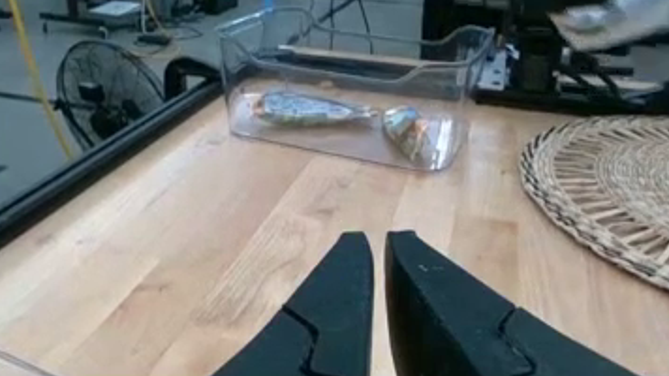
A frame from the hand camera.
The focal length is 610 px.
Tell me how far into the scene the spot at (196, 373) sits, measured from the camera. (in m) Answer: 0.333 m
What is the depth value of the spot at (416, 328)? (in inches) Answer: 3.4 in
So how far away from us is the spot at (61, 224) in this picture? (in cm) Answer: 46.1 cm
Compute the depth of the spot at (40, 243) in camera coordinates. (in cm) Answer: 43.8 cm
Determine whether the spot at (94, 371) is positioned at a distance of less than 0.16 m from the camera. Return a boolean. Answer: false
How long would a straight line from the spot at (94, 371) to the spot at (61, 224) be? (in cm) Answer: 16.9 cm
